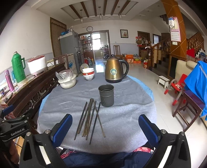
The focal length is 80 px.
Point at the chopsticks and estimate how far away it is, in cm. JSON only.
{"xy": [90, 119], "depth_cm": 36.0}
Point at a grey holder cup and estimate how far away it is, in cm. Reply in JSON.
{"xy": [106, 95], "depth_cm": 38.6}
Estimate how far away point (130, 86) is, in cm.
58.9
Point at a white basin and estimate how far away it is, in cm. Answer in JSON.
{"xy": [67, 82], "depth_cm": 63.5}
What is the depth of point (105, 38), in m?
4.037
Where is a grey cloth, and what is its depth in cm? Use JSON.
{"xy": [123, 116], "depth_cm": 35.4}
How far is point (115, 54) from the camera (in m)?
4.360
